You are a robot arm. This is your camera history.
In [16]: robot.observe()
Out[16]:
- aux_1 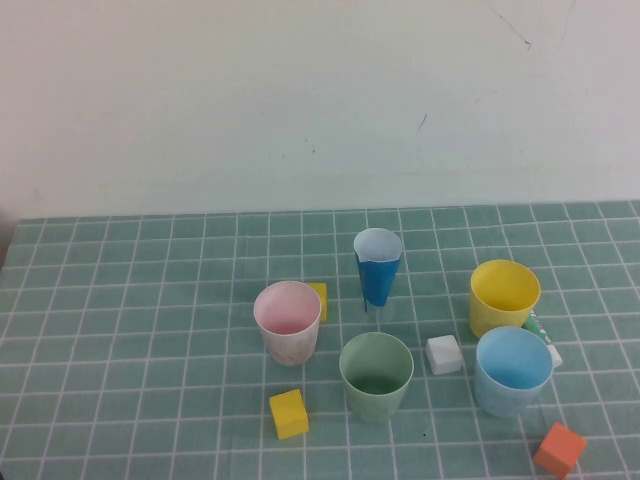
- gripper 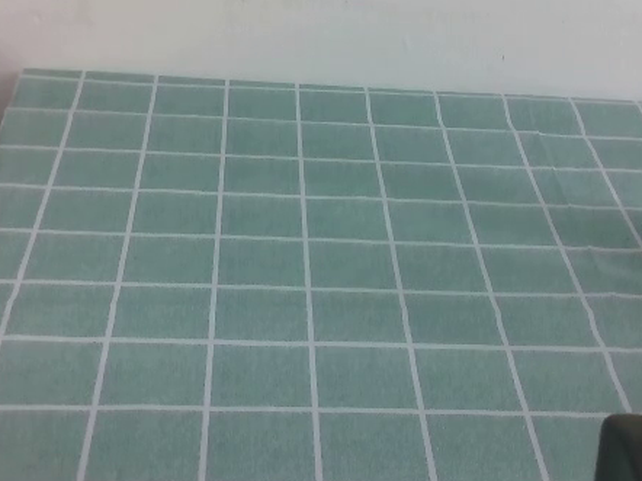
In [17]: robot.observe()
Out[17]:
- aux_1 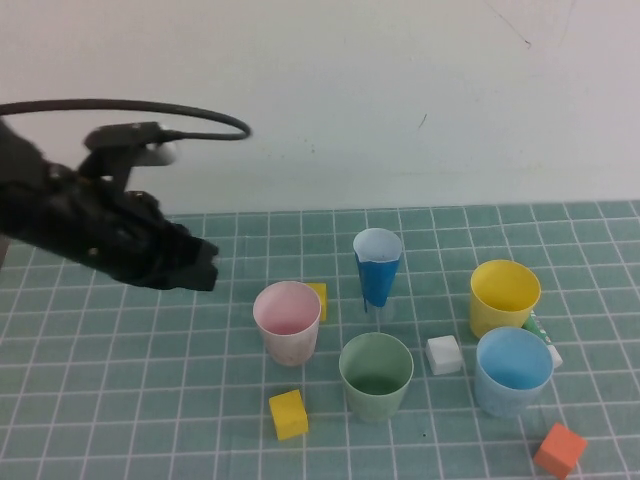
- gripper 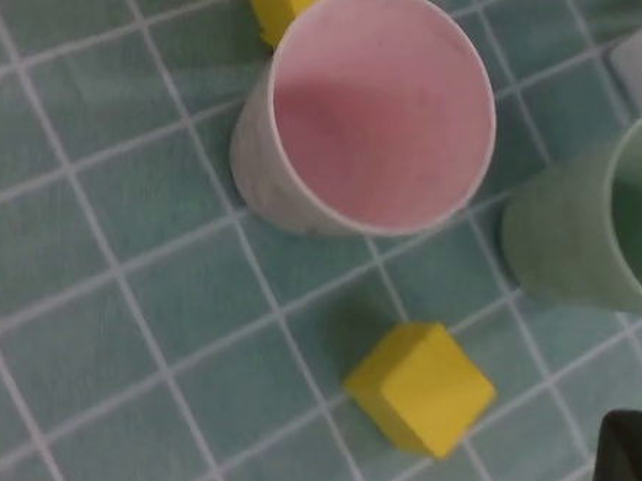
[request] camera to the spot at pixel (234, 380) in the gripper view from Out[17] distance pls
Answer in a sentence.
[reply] The depth is 13.7 in.
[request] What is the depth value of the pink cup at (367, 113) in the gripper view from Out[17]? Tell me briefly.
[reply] Roughly 14.1 in from the viewpoint.
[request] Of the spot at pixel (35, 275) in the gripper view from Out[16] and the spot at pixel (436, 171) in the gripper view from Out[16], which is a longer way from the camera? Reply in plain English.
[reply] The spot at pixel (436, 171) in the gripper view from Out[16], I'd say.
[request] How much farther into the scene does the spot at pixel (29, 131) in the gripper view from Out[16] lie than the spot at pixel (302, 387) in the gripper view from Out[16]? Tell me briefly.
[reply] Estimated 6.1 in.
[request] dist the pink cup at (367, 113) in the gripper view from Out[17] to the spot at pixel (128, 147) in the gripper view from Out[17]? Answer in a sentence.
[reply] It's about 3.8 in.
